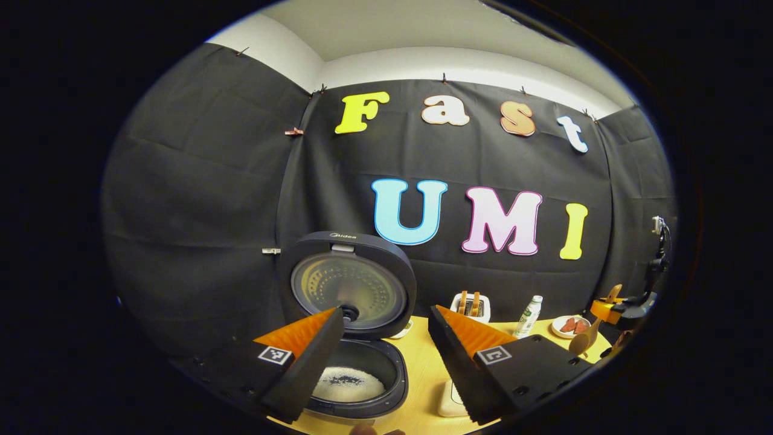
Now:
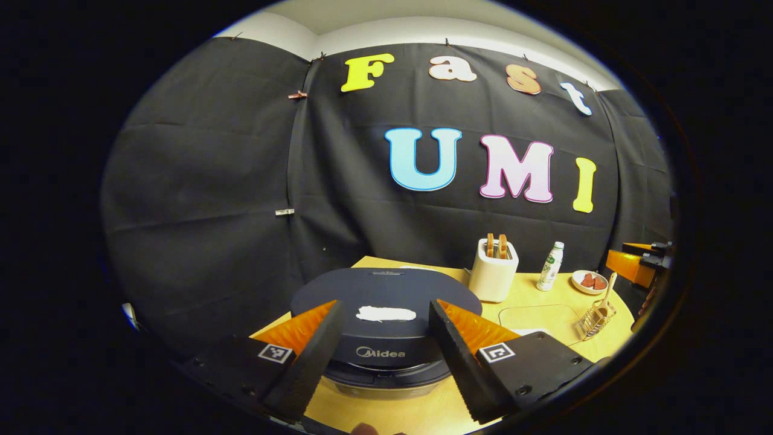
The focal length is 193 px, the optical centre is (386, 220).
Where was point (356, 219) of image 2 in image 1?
hidden
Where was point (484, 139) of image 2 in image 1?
[470, 191]
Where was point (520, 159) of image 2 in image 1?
[506, 212]
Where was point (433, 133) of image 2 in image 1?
[419, 185]
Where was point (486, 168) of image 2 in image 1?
[470, 223]
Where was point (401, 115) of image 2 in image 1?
[390, 164]
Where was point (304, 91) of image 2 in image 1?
[301, 128]
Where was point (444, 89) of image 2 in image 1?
[435, 134]
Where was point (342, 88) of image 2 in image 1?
[336, 129]
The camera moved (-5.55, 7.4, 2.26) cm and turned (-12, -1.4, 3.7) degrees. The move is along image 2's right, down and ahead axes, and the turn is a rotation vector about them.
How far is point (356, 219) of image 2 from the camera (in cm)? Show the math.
In image 1: hidden, so can't triangulate
Depth by eye ≈ 84.6 cm
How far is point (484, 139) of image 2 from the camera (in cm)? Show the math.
In image 1: (470, 191)
Lens distortion: too large to triangulate
Depth by eye ≈ 66.8 cm
